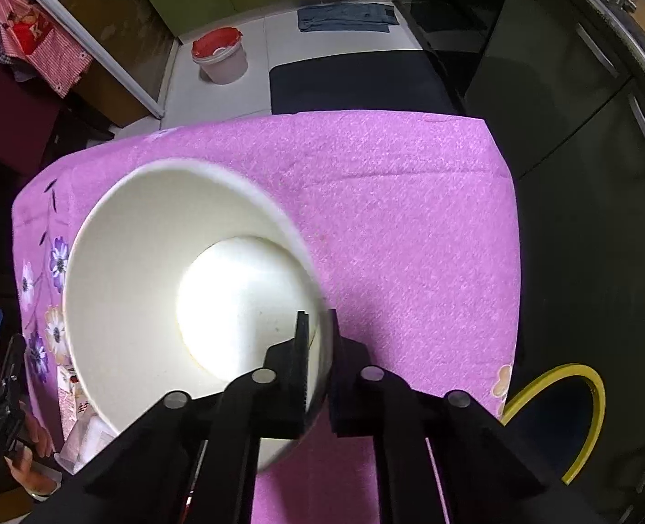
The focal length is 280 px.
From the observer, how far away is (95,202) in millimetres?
209

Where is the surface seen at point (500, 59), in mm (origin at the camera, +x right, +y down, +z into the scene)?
(521, -572, 528)

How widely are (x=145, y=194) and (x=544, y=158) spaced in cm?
79.7

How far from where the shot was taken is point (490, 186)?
17.5cm

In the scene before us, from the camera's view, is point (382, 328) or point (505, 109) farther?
point (505, 109)

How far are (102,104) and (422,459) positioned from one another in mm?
1604

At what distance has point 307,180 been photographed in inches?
7.25

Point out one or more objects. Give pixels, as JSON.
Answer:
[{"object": "yellow-rimmed bin", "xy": [556, 413]}]

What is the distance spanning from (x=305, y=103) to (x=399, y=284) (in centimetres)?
108.3

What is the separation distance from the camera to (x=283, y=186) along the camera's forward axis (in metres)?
0.186

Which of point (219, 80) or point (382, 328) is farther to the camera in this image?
point (219, 80)

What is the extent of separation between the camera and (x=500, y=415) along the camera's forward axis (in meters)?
0.168

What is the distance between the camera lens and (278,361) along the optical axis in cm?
8.6

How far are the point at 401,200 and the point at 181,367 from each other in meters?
0.182

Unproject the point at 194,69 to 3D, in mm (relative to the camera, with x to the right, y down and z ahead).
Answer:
(-674, -1027, 1129)

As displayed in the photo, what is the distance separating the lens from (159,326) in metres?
0.158

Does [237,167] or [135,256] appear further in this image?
[237,167]

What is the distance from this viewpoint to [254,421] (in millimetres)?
62
